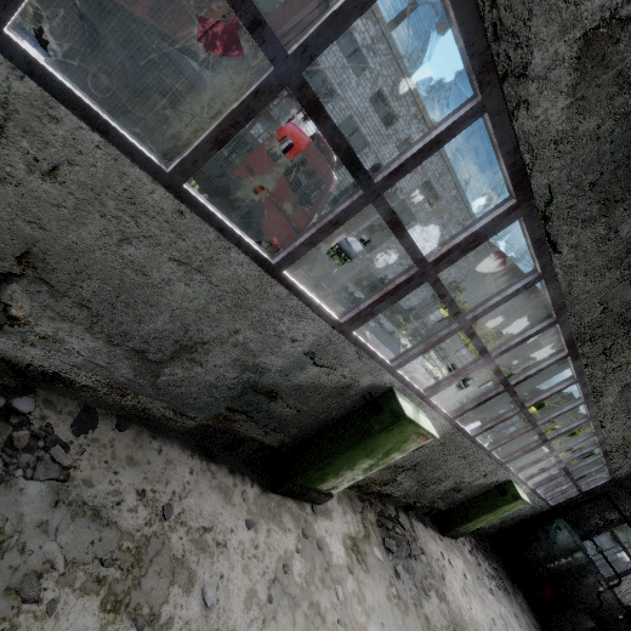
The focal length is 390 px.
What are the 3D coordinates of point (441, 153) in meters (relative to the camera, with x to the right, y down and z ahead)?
(9.75, -12.79, 30.58)

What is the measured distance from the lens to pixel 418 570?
903 cm

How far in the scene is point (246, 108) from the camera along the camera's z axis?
2.68 m

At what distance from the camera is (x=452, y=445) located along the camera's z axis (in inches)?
330

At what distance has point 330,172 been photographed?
30.1 ft

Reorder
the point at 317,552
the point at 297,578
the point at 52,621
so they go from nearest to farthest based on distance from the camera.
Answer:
the point at 52,621 < the point at 297,578 < the point at 317,552

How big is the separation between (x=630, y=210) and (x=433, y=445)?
529 centimetres

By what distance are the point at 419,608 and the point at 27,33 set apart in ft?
50.7

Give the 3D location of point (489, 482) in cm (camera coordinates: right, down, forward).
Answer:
(466, 448, 1108)

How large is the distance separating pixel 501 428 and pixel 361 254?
29939mm

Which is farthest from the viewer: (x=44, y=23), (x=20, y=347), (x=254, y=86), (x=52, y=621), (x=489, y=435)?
(x=489, y=435)

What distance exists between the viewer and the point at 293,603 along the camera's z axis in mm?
5260

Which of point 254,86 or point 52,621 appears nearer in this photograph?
point 254,86

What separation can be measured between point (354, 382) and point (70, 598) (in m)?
3.77

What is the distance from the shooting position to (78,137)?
2.44 metres

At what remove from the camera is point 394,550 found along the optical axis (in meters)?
8.36

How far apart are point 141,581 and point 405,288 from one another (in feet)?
13.2

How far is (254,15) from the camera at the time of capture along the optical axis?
2.31 m

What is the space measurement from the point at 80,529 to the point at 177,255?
2.67 meters

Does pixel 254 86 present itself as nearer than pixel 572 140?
Yes

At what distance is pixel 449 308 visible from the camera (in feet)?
16.6

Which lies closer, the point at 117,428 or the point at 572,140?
the point at 572,140

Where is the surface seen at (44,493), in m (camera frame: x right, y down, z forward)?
(-2.45, 1.59, 3.43)
